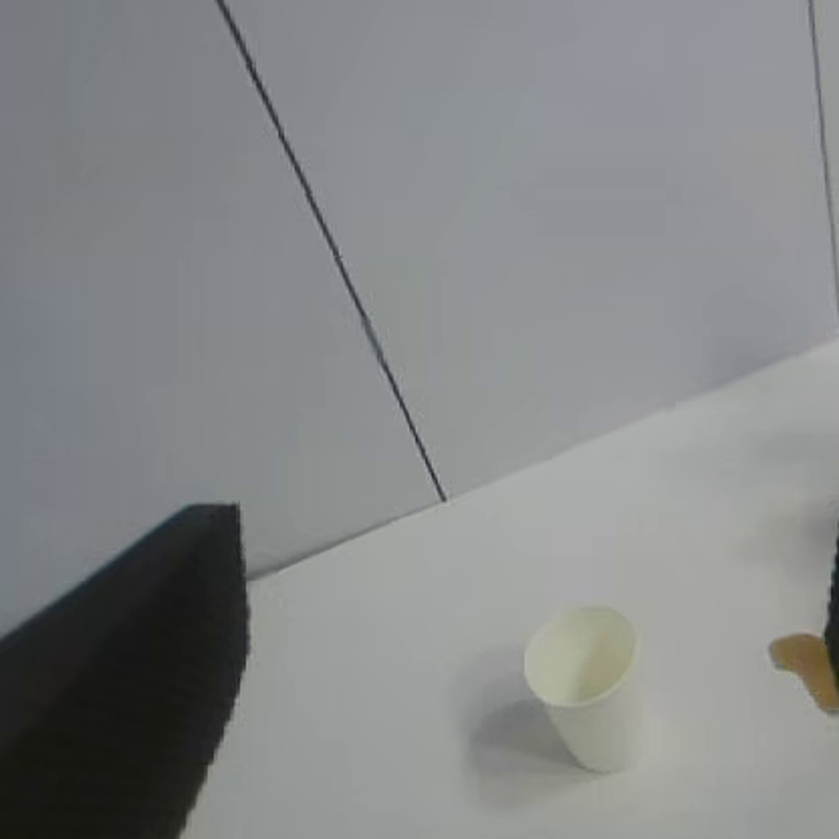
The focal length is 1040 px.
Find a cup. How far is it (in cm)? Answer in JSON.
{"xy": [579, 662], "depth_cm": 66.3}
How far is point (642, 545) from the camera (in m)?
0.772
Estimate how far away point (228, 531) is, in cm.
11.5
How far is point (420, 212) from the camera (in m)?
0.749
